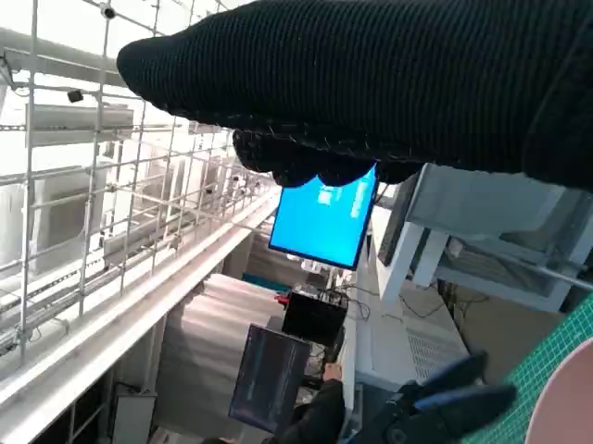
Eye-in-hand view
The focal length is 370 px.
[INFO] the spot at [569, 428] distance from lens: 0.239 m.
